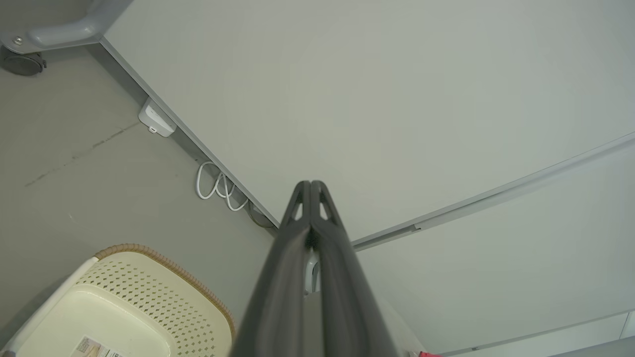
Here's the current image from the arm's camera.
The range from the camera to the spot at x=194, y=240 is 63.5 cm.
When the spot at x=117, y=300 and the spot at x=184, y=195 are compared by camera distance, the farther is the spot at x=184, y=195.
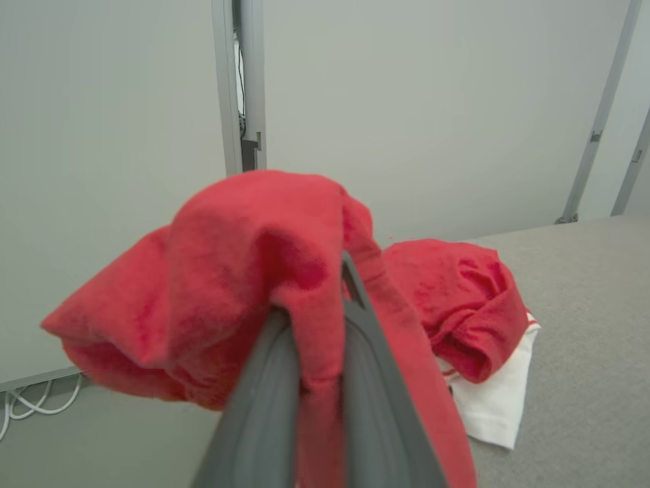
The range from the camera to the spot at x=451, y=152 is 82.2 cm.
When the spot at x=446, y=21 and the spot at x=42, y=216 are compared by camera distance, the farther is the spot at x=446, y=21.
